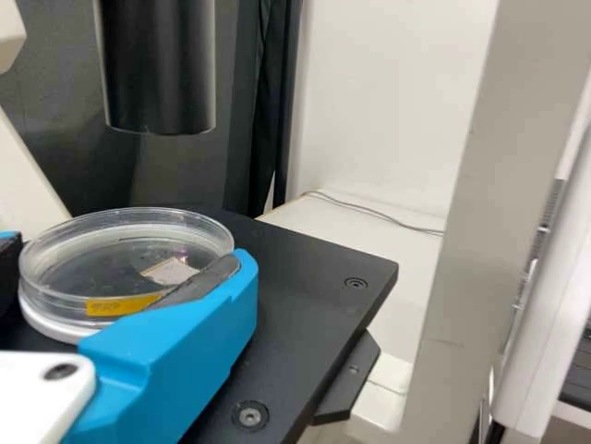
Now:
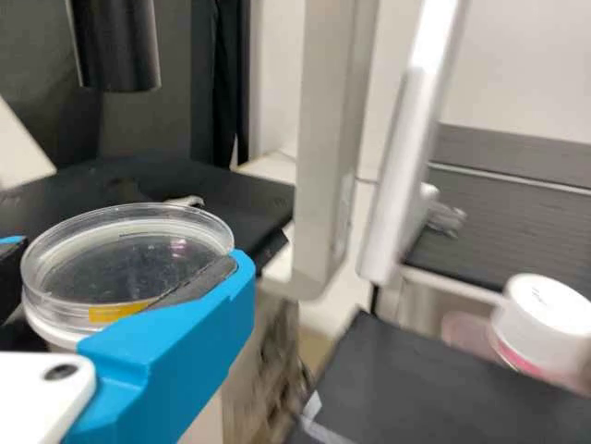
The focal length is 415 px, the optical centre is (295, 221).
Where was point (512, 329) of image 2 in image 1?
out of view
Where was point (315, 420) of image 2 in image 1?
out of view
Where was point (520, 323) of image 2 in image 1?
out of view
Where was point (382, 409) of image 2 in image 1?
out of view
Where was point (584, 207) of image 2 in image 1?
out of view
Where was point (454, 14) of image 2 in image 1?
out of view
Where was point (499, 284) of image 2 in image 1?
out of view
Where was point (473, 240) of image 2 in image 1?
out of view
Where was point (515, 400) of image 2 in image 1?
out of view
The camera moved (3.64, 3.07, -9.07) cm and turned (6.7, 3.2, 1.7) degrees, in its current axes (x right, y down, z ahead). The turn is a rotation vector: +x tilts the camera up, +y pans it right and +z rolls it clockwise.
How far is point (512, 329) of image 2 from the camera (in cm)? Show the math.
In image 1: out of view, so can't triangulate
Depth ≈ 21.3 cm
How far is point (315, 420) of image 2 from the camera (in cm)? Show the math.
In image 1: out of view, so can't triangulate
Depth ≈ 17.6 cm
